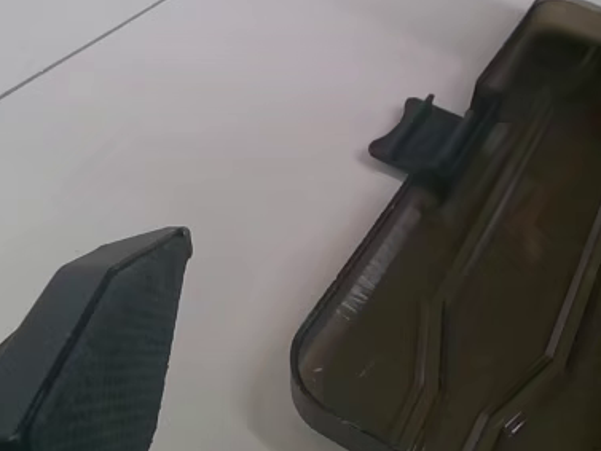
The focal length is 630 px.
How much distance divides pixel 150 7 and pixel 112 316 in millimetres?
225

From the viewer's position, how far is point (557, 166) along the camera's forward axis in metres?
0.20

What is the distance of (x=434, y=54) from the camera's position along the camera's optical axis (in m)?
0.25

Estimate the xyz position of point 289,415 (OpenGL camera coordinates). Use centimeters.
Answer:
(-0.2, -4.6, -15.4)

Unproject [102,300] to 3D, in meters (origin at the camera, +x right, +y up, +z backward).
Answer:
(-0.022, -0.009, -0.074)

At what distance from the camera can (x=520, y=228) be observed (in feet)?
0.60

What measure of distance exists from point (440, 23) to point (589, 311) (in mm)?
147

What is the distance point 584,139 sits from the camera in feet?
0.68

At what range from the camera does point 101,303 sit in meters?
0.07

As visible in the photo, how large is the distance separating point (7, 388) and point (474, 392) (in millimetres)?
118

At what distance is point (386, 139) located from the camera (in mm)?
206

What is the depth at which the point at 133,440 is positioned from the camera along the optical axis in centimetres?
7.9

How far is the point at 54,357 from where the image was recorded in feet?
0.22

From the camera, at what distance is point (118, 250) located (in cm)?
9.0

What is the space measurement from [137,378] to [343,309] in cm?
9.3

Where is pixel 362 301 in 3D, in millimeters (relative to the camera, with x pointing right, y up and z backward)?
(17, -20, -169)

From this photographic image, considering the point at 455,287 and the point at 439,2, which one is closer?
the point at 455,287

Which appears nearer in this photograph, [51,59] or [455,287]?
[455,287]

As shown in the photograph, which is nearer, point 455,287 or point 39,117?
point 455,287

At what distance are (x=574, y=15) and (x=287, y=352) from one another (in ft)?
0.60

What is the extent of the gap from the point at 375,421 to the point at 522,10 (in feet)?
0.67
